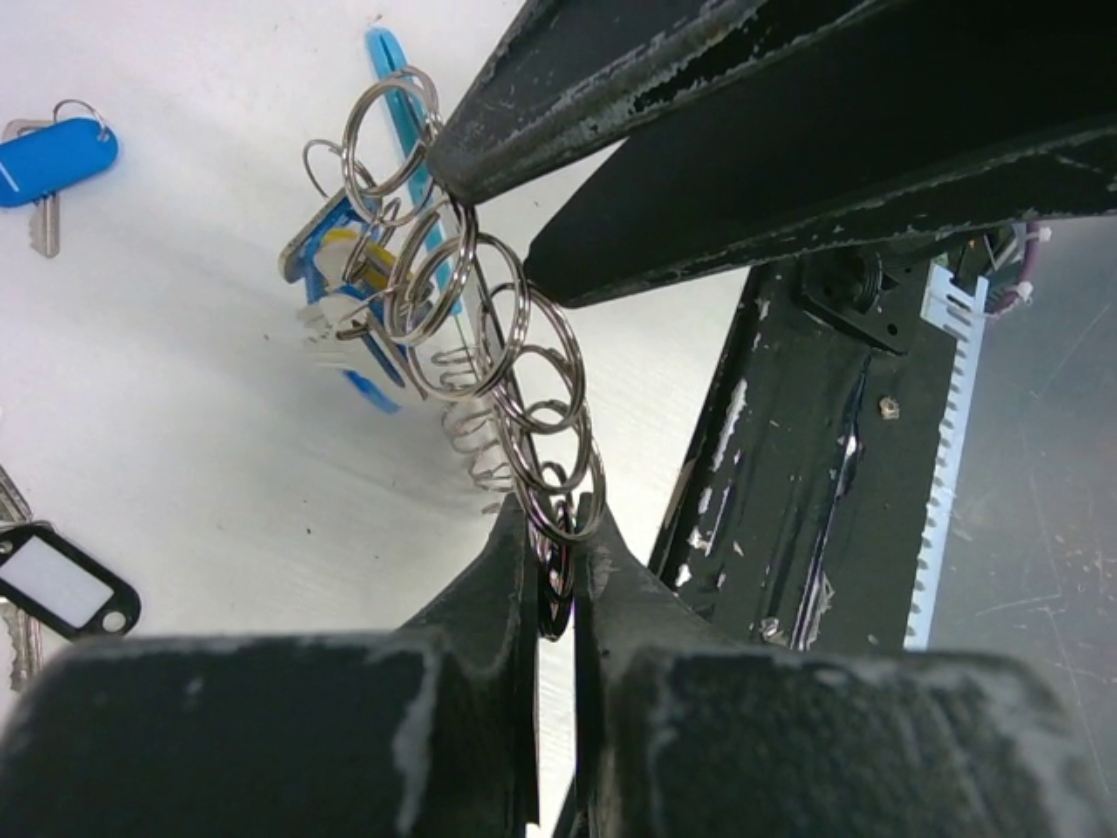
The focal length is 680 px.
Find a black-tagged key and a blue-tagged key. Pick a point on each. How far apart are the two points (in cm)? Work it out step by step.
Black-tagged key: at (47, 576), depth ≈ 20.9 cm
Blue-tagged key: at (53, 157), depth ≈ 23.6 cm
Offset across the image ≈ 14.2 cm
Depth offset = 23.6 − 20.9 = 2.7 cm
Total distance = √(offset across the image² + depth offset²) = √(14.2² + 2.7²) = 14.5 cm
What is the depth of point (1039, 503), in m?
0.353
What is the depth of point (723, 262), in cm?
9.2
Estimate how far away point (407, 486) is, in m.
0.254
